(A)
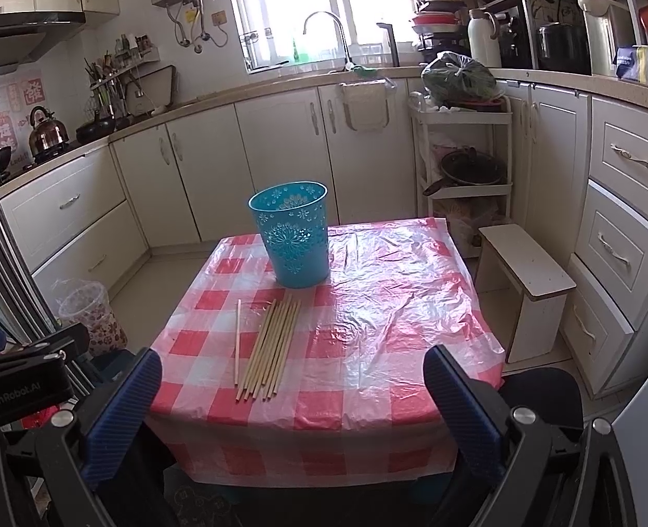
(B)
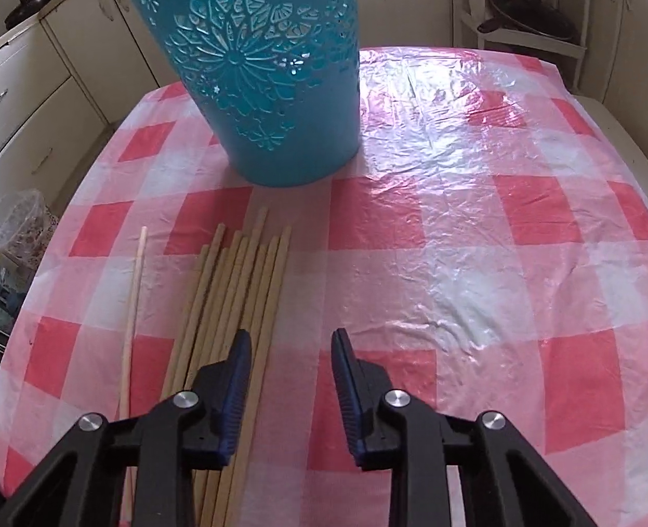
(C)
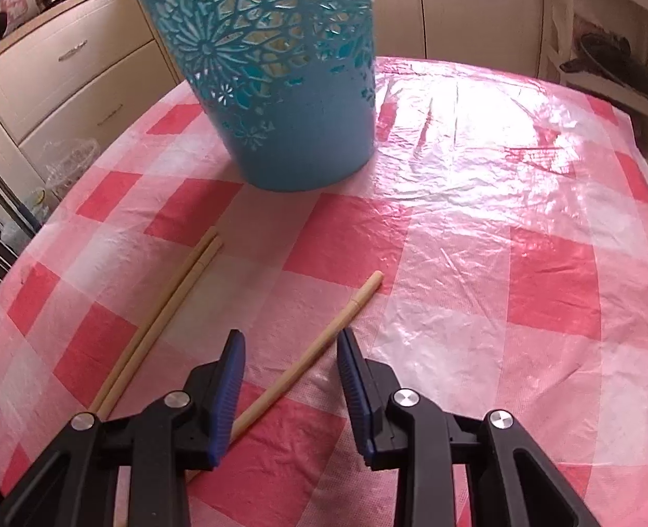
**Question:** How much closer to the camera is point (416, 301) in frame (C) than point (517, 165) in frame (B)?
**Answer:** 0.053m

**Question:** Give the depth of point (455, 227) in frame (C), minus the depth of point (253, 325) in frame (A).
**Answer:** -0.339m

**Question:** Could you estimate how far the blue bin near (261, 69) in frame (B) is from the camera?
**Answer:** 0.130m

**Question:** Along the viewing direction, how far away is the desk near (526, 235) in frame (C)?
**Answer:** 0.145m

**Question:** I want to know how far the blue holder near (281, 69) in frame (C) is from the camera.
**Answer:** 0.121m

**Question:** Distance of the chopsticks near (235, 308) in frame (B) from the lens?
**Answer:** 0.164m

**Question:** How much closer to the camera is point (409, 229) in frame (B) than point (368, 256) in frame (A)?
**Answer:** 0.444m

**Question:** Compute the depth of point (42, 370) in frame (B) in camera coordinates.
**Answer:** 0.151m

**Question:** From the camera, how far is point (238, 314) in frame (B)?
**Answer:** 0.163m

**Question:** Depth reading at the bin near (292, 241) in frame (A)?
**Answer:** 0.508m

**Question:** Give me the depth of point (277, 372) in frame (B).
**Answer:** 0.145m

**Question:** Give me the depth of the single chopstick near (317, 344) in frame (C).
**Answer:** 0.130m

